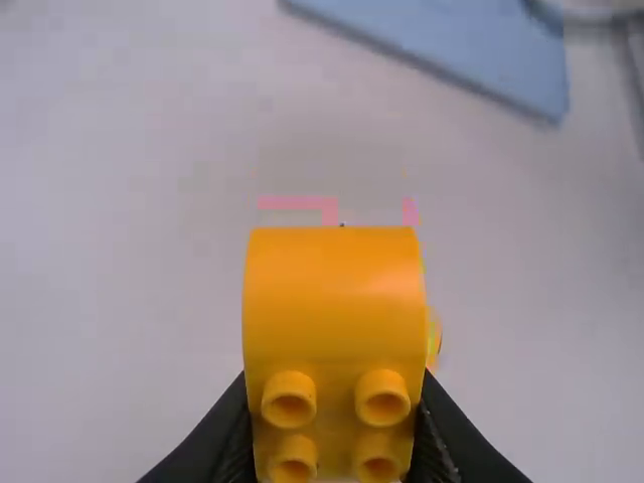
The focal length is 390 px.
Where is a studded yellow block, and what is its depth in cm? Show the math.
Position in the image: (336, 312)
Edges: (244, 355), (427, 355)
Size in pixels = 427 - 244 = 183 px
True size ~ 3.2 cm
Depth = focal length * true size / size in pixels = 390 * 3.2 / 183 = 6.8 cm
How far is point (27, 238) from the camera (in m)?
0.240
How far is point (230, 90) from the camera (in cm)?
35.4
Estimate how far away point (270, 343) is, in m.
0.067
